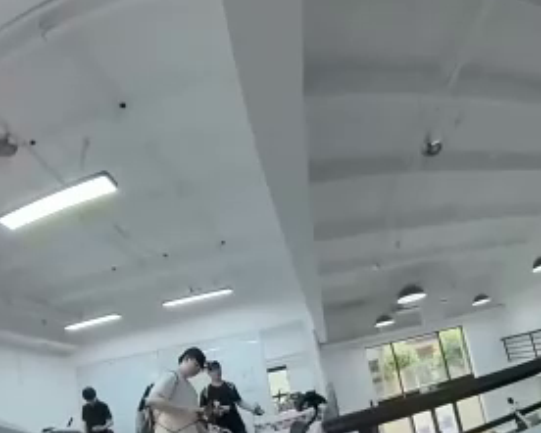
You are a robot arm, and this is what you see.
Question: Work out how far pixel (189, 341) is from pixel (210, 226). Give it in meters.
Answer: Estimated: 2.40 meters.

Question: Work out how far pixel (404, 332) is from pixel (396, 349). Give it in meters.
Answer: Estimated: 0.51 meters.

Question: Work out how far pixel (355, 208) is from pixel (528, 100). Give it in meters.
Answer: Estimated: 2.77 meters.

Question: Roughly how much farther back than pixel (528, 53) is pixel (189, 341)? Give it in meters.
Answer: About 3.43 meters.

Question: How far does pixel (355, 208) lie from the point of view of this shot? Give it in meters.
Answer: Close to 4.52 meters.

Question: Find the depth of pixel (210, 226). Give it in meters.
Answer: It's about 4.67 meters away.

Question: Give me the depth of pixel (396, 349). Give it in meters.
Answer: Roughly 6.39 meters.

